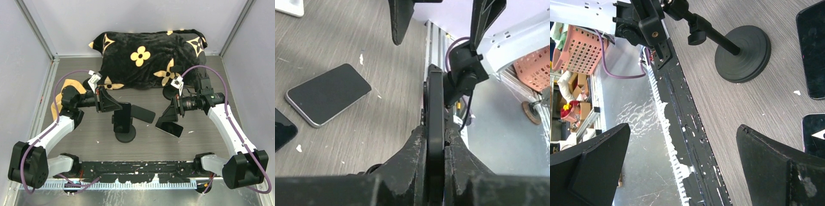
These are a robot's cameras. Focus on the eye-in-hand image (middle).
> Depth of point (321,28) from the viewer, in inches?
21.2 in
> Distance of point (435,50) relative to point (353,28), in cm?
25.0 cm
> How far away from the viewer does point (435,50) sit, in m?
0.759 m
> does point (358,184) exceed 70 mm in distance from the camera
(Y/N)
N
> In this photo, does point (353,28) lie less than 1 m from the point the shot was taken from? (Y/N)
Y
